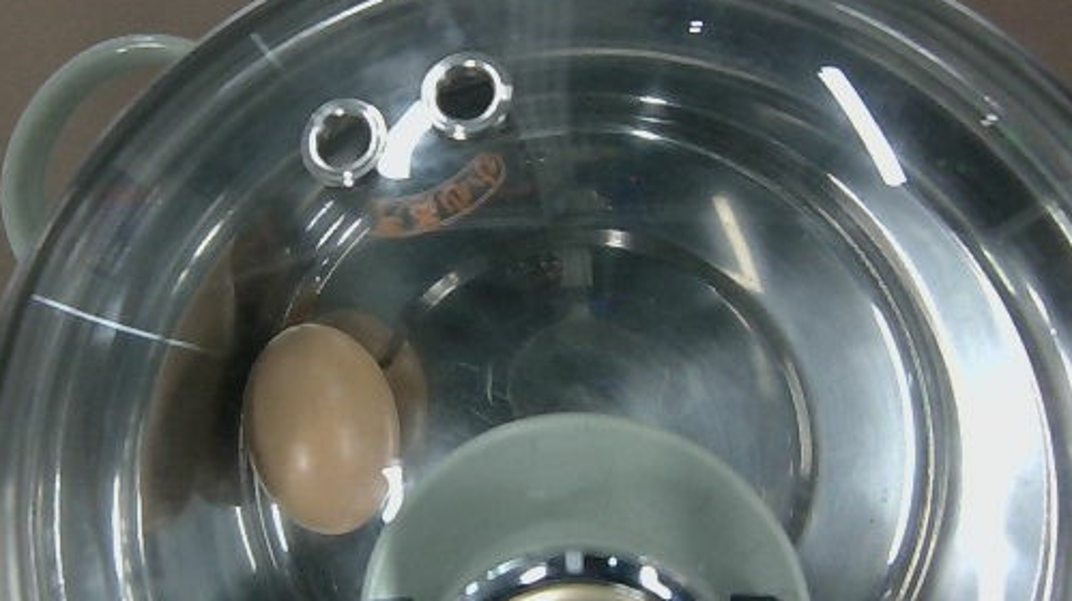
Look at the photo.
- the egg at (323, 432) est. width (cm): 4
- measured depth of the egg at (323, 432) (cm): 26
